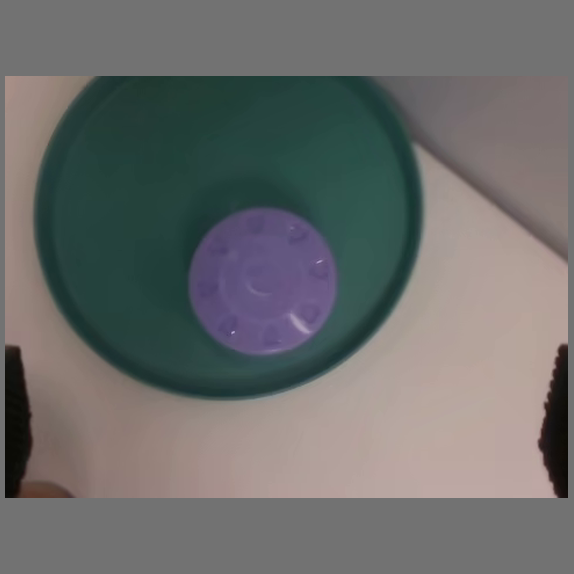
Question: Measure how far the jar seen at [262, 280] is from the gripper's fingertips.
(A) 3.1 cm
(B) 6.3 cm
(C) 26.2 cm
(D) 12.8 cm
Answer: C

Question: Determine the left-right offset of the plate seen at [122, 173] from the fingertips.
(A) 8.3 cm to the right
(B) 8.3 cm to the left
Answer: B

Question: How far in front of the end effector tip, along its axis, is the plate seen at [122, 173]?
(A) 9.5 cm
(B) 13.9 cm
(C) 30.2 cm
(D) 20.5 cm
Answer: C

